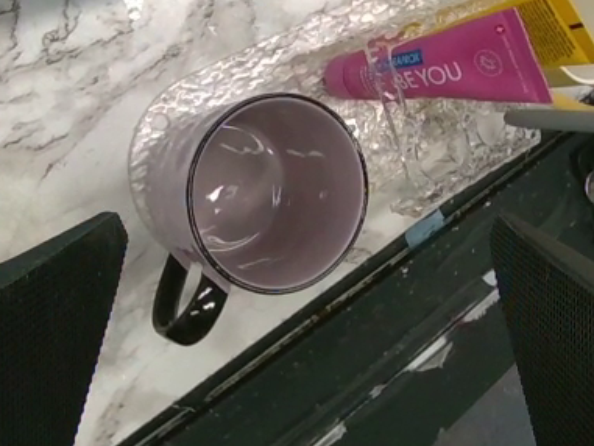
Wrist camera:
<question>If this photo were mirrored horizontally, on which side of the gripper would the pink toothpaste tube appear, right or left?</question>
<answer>left</answer>
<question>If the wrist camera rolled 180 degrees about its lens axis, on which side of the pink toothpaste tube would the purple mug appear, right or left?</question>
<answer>right</answer>
